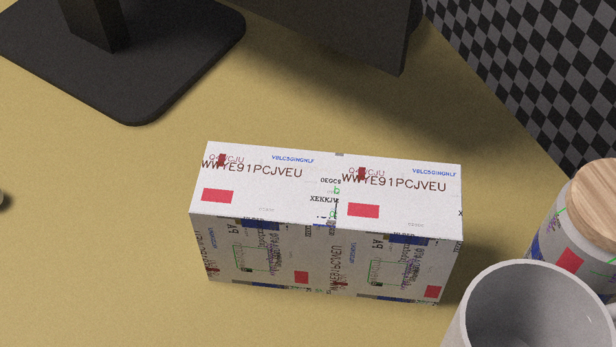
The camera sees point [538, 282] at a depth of 36.9 cm.
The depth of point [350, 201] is 38.6 cm.
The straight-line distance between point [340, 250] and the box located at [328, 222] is 3.0 cm.
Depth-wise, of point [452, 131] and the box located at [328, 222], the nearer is the box located at [328, 222].
